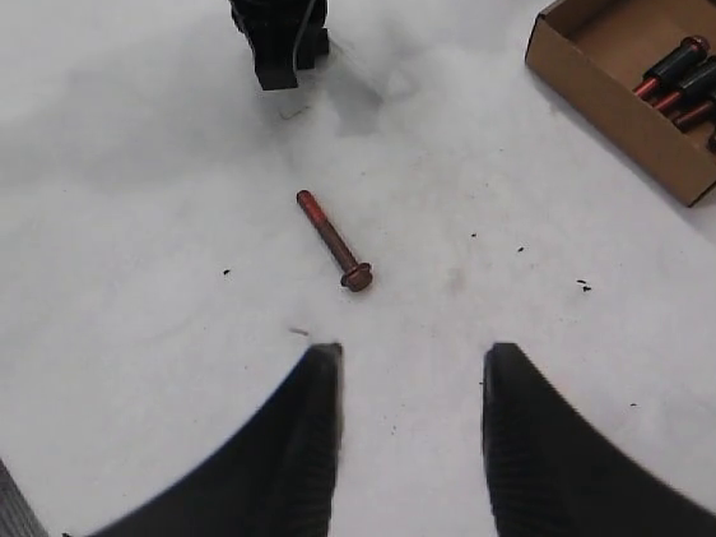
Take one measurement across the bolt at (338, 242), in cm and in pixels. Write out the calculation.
Actual size ≈ 6.3 cm
Edges: (315, 199), (363, 289)
Size in pixels = √((363 − 315)² + (289 − 199)²) = 102 px
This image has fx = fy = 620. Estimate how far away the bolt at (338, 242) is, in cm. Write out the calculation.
Depth = focal length × actual size / size in pixels = 620 × 6.3 / 102 = 38.3 cm
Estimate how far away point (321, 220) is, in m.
0.371
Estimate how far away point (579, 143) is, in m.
0.403
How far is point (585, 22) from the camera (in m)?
0.435
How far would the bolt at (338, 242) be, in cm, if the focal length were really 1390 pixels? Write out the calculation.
Depth = focal length × actual size / size in pixels = 1390 × 6.3 / 102 = 85.9 cm
